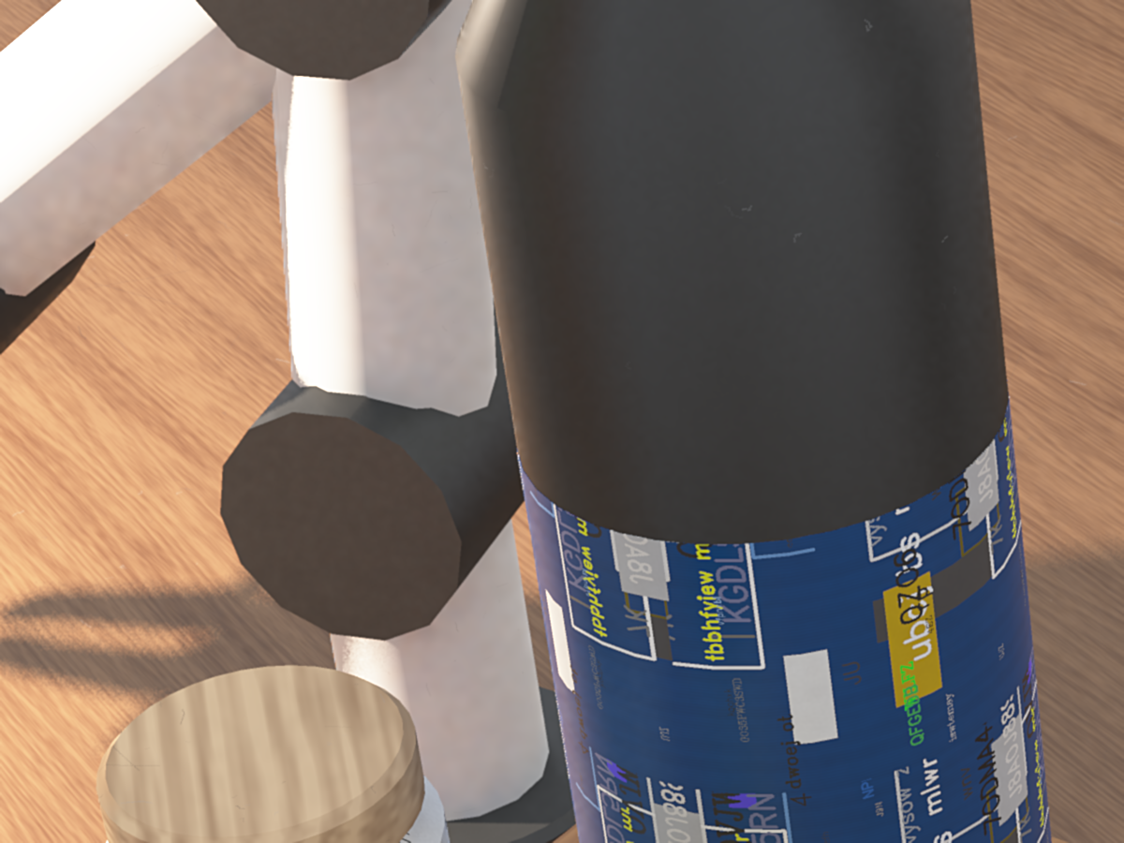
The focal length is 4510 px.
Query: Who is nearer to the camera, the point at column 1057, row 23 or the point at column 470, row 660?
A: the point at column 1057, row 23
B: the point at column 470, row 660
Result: B
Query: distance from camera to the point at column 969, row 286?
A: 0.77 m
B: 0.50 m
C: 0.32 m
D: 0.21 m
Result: A
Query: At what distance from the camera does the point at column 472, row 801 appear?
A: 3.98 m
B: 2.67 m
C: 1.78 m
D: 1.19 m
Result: C
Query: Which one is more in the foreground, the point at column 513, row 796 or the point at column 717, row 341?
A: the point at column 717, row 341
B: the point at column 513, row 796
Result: A
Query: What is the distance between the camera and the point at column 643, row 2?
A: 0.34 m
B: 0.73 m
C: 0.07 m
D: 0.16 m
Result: B
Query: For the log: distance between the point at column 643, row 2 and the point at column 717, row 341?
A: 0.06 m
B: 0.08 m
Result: A
